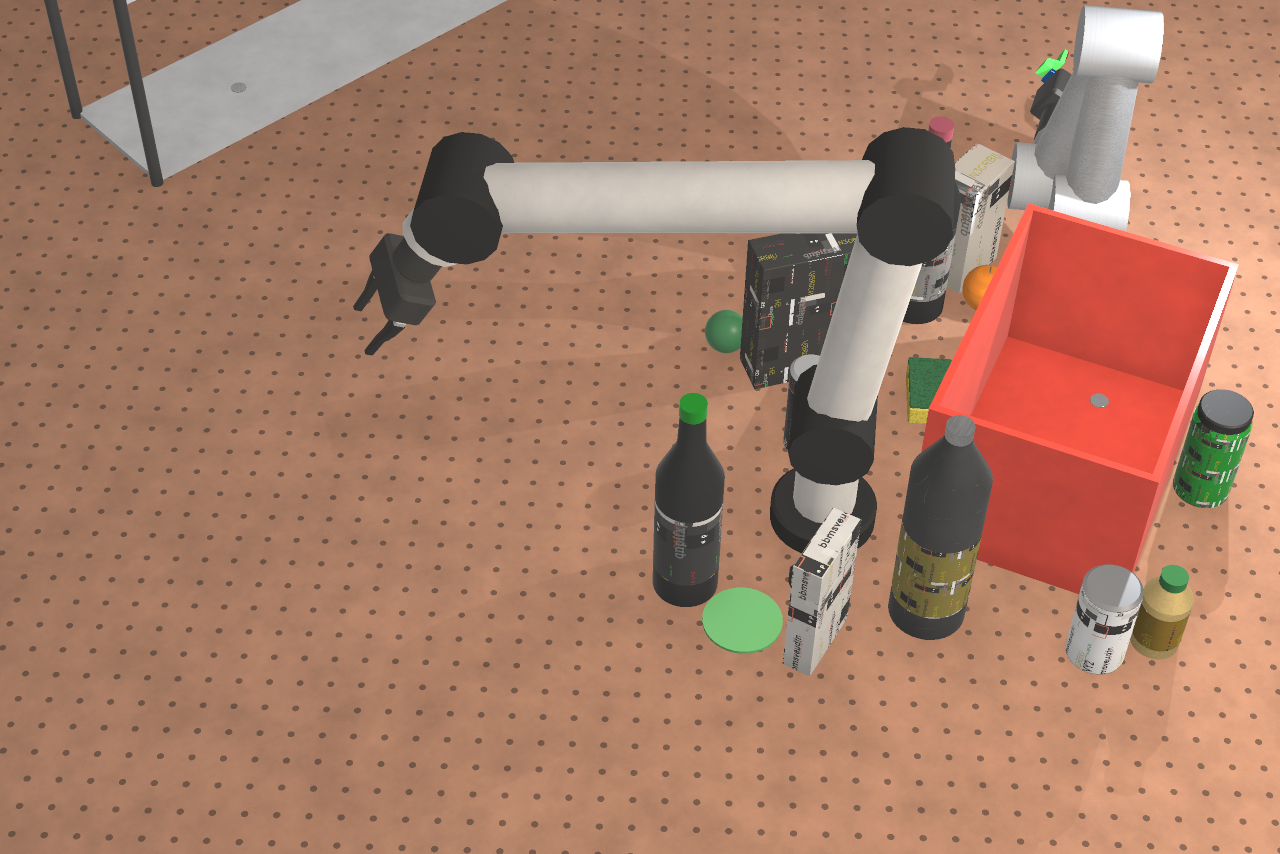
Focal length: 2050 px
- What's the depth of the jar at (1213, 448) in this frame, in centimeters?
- 239 centimeters.
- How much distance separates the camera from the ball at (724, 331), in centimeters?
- 260 centimeters.
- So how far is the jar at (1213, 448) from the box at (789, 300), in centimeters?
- 53 centimeters.
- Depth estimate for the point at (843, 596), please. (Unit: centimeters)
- 229 centimeters.
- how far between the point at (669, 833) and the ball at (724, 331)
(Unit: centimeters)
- 71 centimeters.
